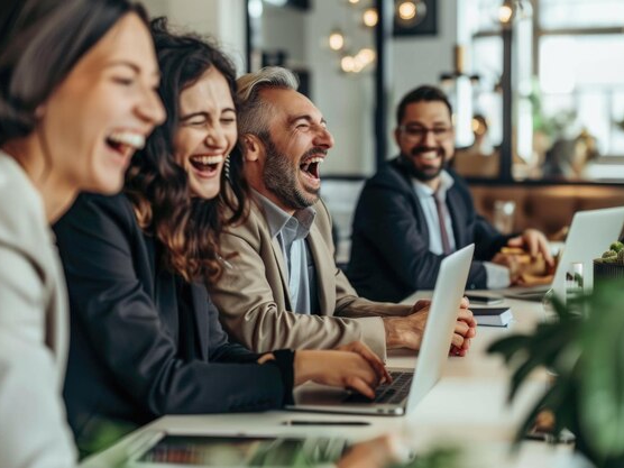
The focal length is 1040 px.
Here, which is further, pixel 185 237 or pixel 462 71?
pixel 462 71

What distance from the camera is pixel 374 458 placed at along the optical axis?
1.31 m

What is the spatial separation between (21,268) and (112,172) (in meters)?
0.22

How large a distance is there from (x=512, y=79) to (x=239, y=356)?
529cm

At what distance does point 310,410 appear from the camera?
1778 millimetres

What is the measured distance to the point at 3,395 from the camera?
3.51 ft

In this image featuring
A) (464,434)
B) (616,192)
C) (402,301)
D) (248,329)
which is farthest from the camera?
(616,192)

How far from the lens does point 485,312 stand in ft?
8.93

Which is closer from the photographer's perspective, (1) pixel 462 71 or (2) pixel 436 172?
(2) pixel 436 172

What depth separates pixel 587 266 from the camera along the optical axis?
3.03 meters

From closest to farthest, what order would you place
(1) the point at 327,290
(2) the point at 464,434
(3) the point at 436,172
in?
(2) the point at 464,434 → (1) the point at 327,290 → (3) the point at 436,172

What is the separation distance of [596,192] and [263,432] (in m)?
5.36

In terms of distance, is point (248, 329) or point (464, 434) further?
point (248, 329)

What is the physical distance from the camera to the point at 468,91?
303 inches

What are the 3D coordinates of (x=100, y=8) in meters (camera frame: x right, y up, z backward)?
(-0.26, 0.27, -1.26)

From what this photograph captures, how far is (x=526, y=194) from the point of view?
676 centimetres

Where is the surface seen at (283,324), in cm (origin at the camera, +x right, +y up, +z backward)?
(-6, -20, -224)

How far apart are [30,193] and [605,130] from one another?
9.27 m

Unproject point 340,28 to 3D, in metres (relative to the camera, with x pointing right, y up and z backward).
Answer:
(0.21, 1.48, -7.44)

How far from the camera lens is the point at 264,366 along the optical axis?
1.80m

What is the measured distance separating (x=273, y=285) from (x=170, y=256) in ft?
1.77

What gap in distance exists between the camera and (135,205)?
1.87 metres

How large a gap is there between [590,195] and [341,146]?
5.55 ft
